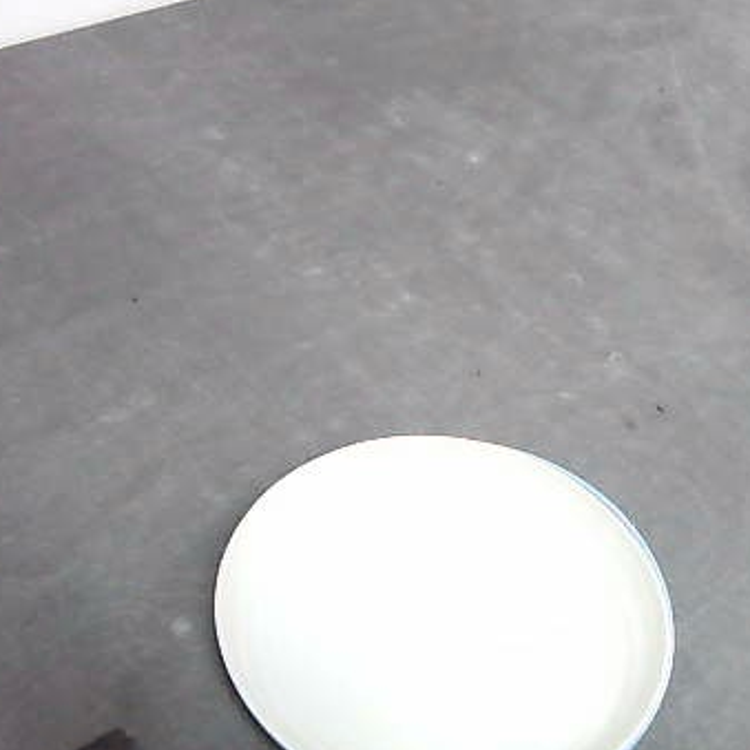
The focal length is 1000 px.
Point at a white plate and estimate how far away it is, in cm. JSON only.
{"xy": [445, 627], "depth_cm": 47.8}
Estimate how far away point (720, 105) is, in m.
0.797
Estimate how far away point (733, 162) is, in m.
0.750
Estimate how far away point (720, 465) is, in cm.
56.2
